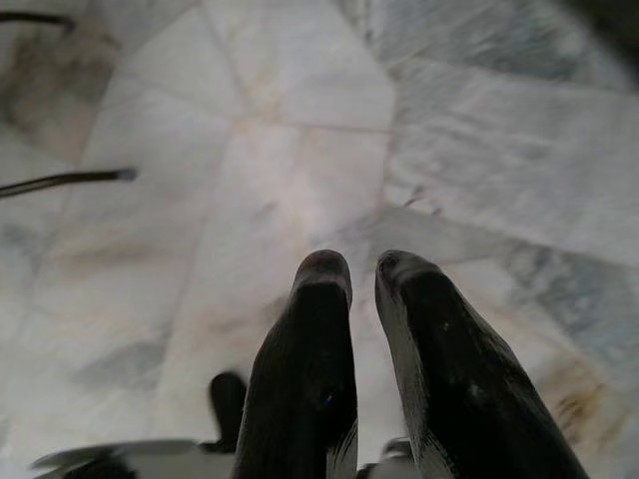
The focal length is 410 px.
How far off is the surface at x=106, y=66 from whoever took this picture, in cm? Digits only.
93
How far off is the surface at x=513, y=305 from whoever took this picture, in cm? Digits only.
63
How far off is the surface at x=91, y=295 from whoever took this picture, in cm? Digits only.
79
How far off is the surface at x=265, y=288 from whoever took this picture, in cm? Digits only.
71
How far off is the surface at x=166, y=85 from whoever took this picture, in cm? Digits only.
89
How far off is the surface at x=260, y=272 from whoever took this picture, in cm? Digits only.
72
